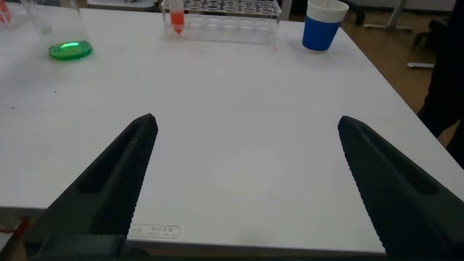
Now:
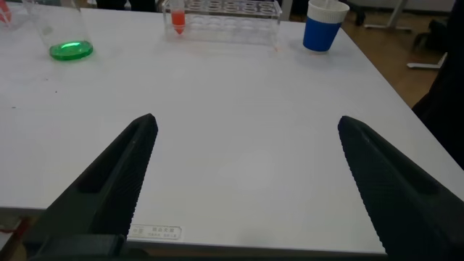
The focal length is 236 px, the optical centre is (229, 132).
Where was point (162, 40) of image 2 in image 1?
[162, 40]
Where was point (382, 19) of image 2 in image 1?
[382, 18]
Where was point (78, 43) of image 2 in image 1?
[77, 43]
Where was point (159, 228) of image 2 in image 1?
[159, 228]
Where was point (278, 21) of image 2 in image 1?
[277, 20]
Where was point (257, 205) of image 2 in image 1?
[256, 204]
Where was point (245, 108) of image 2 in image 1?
[244, 107]
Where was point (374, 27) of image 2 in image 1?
[374, 26]
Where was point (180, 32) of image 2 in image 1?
[179, 32]
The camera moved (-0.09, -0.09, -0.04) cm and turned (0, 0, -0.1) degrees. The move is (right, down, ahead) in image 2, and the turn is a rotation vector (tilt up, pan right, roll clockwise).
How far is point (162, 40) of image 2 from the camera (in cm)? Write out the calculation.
Match in image 1: (162, 40)
Lens distortion: small
With the camera's turn undone = (162, 40) rotated by (0, 0, 0.1) degrees = (162, 40)
Shift in x = 162 - 162 = 0 px, too small to triangulate
Depth ≈ 50.9 cm
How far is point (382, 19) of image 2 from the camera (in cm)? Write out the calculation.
Match in image 1: (382, 18)
Lens distortion: small
With the camera's turn undone = (382, 18) rotated by (0, 0, 0.1) degrees = (382, 18)
Shift in y = 18 - 19 = -1 px, too small to triangulate
Depth ≈ 290.4 cm
